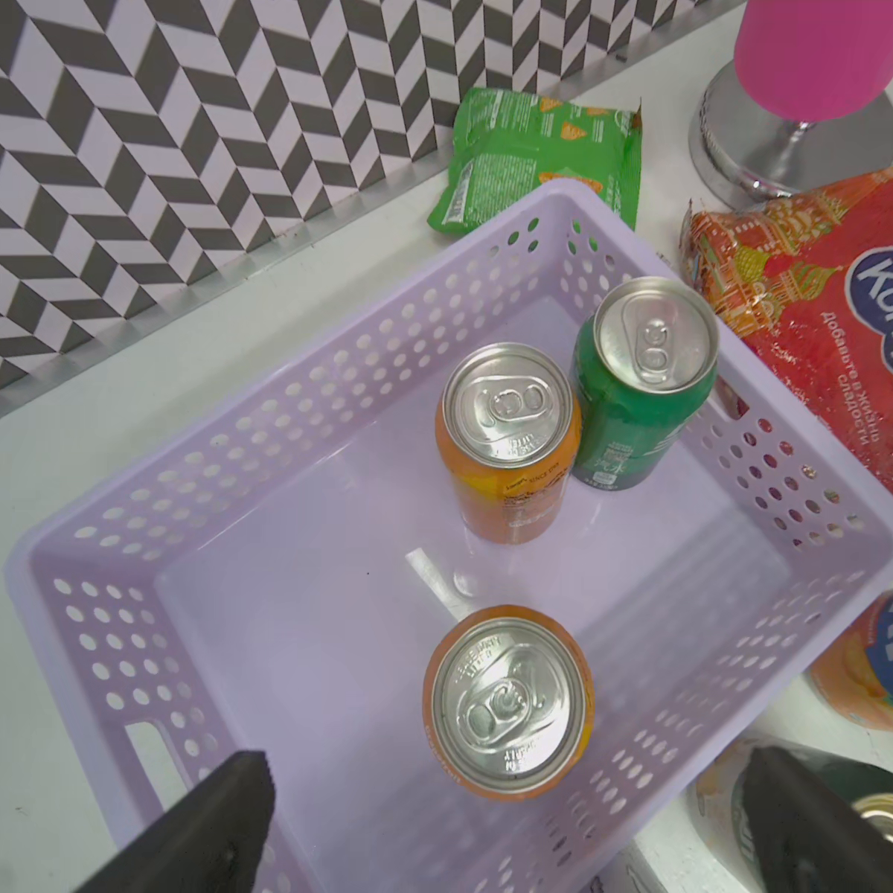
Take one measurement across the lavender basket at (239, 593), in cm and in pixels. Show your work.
True size ≈ 35.0 cm
Edge pixels: (114, 836), (783, 386)
Size in the image = √((783 - 114)² + (836 - 386)²) = 806 px
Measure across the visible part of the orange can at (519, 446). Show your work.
True size ≈ 6.2 cm
Edge pixels: (436, 420), (573, 463)
Size in the image = √((573 - 436)² + (463 - 420)²) = 144 px
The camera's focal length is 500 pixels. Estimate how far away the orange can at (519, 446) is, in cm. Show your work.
Depth = focal length × true size / size in the image = 500 × 6.2 / 144 = 21.5 cm
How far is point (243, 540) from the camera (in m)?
0.315
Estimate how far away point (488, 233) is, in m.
0.280
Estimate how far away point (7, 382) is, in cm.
35.5
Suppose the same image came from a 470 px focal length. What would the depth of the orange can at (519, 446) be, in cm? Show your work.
Depth = focal length × true size / size in the image = 470 × 6.2 / 144 = 20.2 cm
